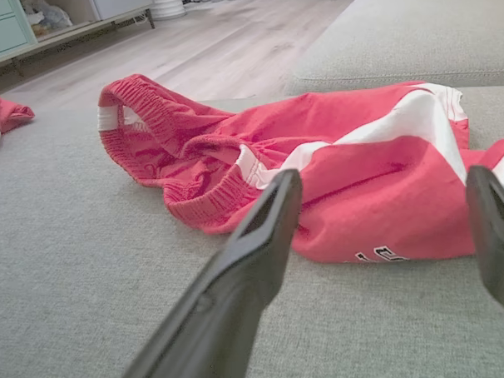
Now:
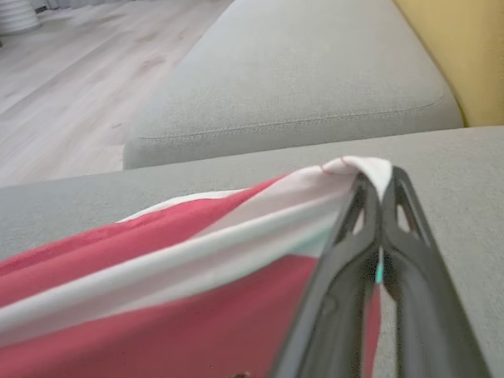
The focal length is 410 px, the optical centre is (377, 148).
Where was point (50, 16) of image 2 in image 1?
[193, 7]
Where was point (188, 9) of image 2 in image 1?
[312, 5]
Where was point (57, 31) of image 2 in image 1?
[200, 18]
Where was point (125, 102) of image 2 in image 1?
[258, 78]
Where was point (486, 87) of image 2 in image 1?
out of view
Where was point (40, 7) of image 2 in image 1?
out of view
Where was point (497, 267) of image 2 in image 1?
out of view
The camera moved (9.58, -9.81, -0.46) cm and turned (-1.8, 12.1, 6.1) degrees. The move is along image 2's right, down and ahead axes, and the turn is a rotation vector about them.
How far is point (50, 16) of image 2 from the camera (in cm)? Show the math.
Match in image 1: (193, 7)
Lens distortion: too large to triangulate
Estimated depth ≈ 311.0 cm
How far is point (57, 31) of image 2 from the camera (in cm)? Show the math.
Match in image 1: (200, 18)
Lens distortion: too large to triangulate
Estimated depth ≈ 267.9 cm
